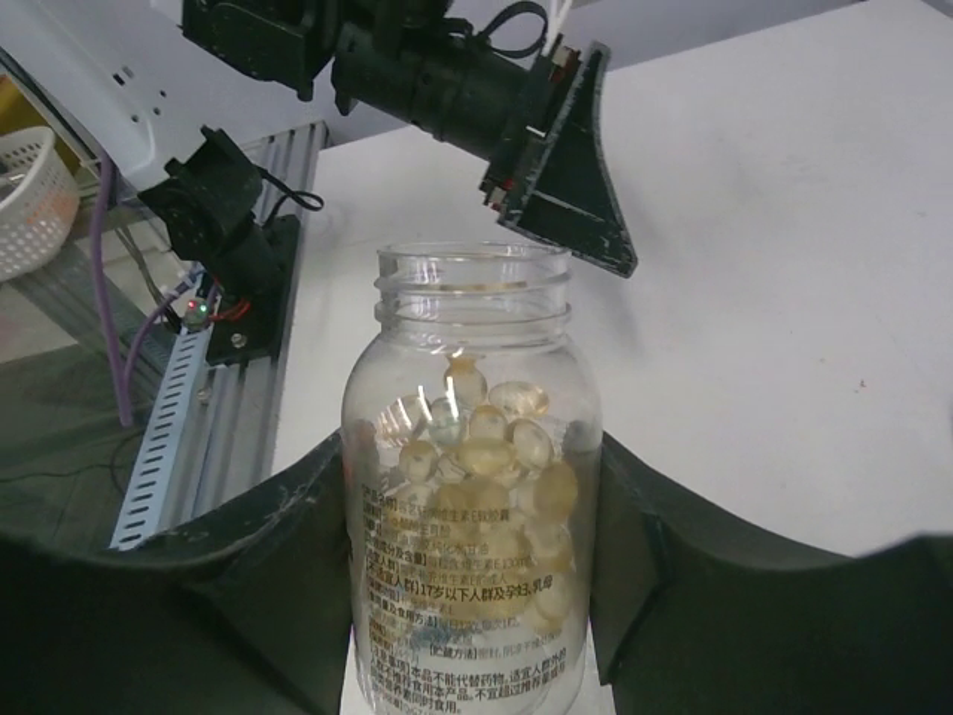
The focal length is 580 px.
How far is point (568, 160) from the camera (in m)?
0.310
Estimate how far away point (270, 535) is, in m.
0.076
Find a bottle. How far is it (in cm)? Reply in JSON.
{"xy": [469, 595], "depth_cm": 10.1}
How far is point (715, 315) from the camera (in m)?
0.428
